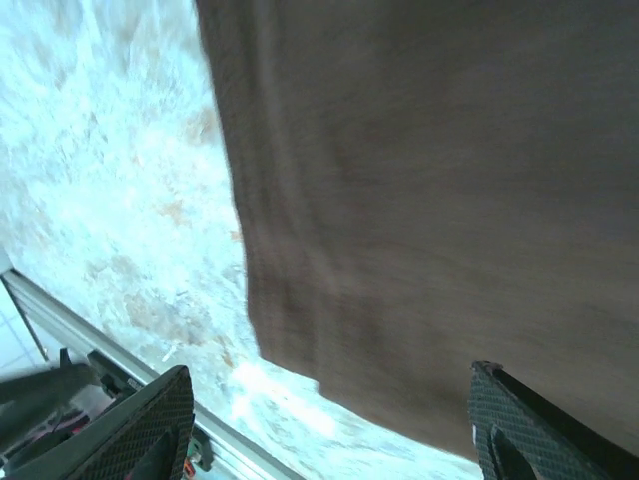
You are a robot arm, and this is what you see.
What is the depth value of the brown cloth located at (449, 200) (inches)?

5.5 in.

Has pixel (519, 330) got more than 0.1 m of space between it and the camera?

Yep.

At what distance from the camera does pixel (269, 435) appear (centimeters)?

32.0 cm.

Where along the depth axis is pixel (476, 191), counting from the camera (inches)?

5.2 in.

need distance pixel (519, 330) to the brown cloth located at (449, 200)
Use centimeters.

5.7 cm.

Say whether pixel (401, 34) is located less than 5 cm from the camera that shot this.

Nope.

